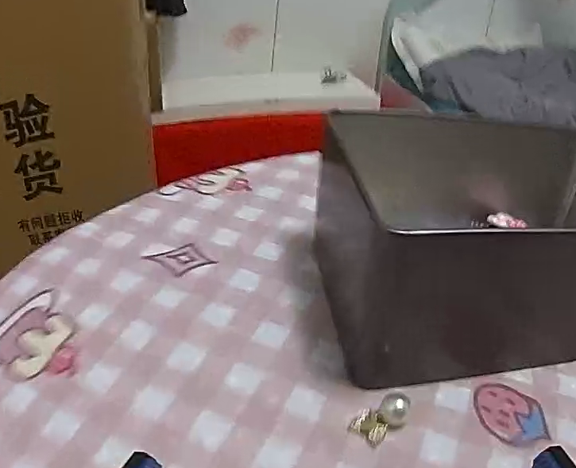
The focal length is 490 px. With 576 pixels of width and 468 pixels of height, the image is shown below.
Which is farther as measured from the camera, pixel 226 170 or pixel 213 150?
pixel 213 150

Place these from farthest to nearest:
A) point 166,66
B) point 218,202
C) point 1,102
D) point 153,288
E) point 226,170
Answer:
point 166,66 > point 1,102 > point 226,170 > point 218,202 > point 153,288

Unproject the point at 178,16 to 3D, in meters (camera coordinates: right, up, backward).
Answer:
(-0.361, 0.706, -1.445)

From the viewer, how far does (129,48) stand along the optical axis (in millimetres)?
835

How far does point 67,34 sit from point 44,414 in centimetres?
81.7

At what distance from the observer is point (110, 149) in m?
0.94

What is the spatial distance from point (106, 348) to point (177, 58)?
151.0 centimetres

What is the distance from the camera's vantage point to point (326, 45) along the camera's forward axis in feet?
5.28

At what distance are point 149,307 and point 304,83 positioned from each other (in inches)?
55.45

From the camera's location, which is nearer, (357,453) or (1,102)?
(357,453)

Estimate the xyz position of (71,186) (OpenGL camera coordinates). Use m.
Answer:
(-0.445, 0.112, -0.946)

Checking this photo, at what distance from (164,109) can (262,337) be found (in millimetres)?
1243

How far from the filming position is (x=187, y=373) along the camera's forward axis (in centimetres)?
17.1

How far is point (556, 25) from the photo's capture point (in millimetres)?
1663

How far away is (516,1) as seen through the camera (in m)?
1.59

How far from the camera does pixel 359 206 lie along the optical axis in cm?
15.1

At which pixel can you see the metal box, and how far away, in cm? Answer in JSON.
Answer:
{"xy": [504, 299], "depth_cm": 14.8}

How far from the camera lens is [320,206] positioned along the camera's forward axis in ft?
0.70

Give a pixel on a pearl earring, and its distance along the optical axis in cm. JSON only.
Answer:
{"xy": [384, 420], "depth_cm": 15.5}

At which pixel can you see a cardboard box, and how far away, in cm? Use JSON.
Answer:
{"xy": [43, 133], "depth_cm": 86.4}
